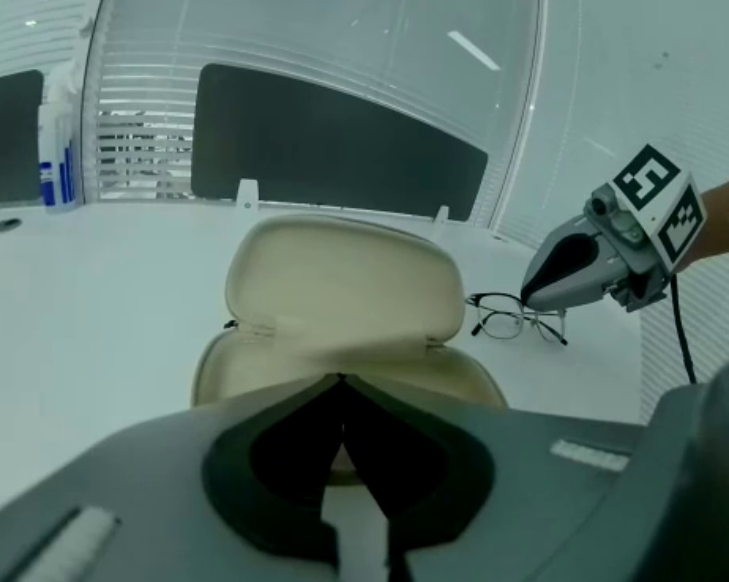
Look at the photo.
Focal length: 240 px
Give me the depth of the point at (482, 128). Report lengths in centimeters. Looks like 63.1 cm.
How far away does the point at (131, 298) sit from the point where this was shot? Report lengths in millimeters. Approximately 148 mm.
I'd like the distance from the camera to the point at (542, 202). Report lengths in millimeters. 756 mm.
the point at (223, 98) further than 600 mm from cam nope
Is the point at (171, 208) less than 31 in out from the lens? yep
